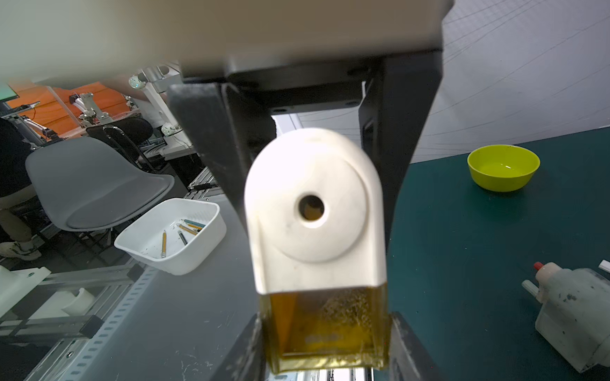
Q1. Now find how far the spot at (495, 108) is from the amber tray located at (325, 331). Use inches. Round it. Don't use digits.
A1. Twenty-five inches.

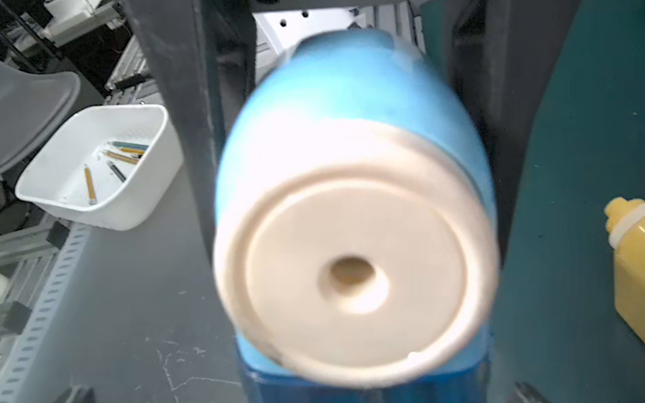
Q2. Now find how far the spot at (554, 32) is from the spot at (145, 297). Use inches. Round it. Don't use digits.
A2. Nineteen inches.

